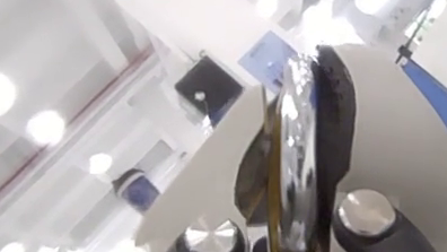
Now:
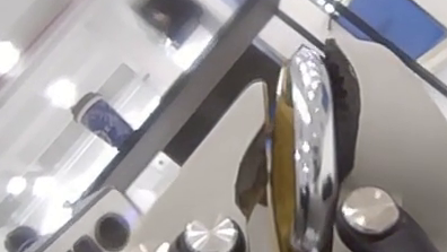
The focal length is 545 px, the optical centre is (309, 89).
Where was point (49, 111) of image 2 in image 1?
[85, 182]
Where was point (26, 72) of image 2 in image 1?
[68, 144]
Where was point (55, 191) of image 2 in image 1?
out of view
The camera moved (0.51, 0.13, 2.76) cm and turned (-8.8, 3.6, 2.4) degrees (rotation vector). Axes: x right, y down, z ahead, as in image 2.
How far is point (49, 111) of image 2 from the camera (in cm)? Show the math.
Same point in image 1: (85, 182)
Lens distortion: small
Without the rotation = (85, 182) rotated by (8.8, -3.6, -2.4) degrees = (50, 109)
Disparity in y = 109 − 111 = -2 px, too small to triangulate
Estimated depth ≈ 635.9 cm
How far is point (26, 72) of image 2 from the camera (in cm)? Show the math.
Same point in image 1: (68, 144)
Lens distortion: small
Without the rotation = (68, 144) rotated by (8.8, -3.6, -2.4) degrees = (28, 72)
Disparity in x = 28 − 26 = 2 px, too small to triangulate
Estimated depth ≈ 569.9 cm
